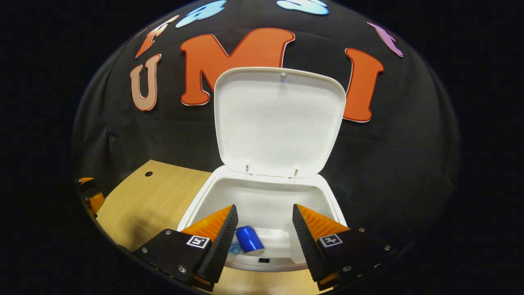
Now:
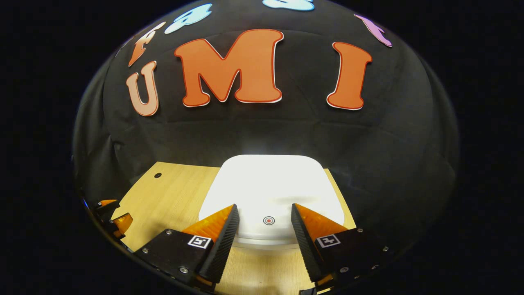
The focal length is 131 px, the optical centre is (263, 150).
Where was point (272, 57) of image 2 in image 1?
[280, 58]
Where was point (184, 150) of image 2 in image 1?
[178, 150]
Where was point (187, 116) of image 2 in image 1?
[184, 114]
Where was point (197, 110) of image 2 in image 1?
[195, 109]
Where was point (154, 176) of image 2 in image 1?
[145, 174]
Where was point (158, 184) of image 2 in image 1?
[148, 183]
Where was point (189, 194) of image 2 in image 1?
[178, 197]
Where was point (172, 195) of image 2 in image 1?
[160, 196]
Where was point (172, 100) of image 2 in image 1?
[171, 96]
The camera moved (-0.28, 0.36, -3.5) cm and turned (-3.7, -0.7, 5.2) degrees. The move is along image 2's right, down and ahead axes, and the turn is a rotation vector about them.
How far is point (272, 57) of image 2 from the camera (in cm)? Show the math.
Match in image 1: (280, 58)
Lens distortion: too large to triangulate
Depth ≈ 26.7 cm
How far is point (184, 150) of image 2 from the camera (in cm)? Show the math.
Match in image 1: (178, 150)
Lens distortion: too large to triangulate
Depth ≈ 54.1 cm
